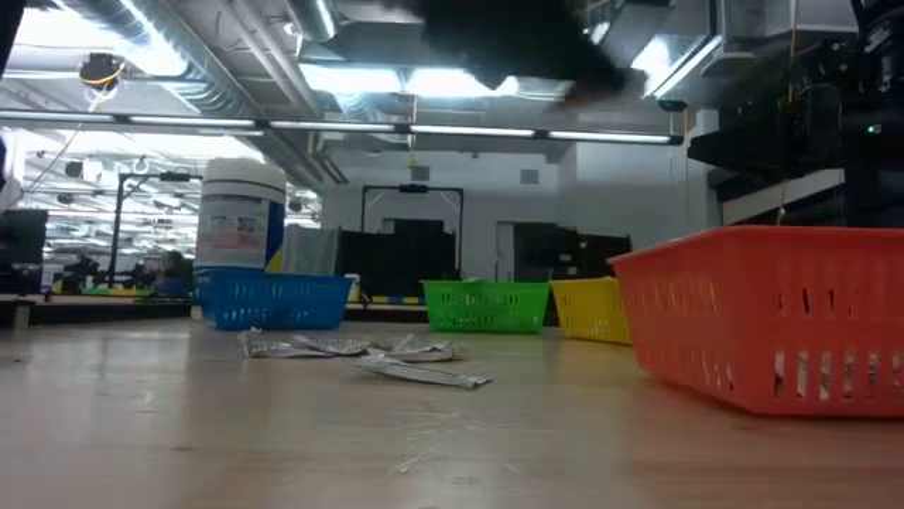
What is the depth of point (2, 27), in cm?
37.1
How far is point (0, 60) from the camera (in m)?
0.376
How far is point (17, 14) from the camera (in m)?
0.376
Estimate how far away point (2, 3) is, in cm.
36.6
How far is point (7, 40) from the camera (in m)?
0.376
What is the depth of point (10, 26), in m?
0.375
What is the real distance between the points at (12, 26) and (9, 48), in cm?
1.8
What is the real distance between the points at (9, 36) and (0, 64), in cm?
2.4
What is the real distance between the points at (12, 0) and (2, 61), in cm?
4.9
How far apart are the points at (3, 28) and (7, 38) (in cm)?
0.7
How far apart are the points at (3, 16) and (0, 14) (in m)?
0.002
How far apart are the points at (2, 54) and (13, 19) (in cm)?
3.0
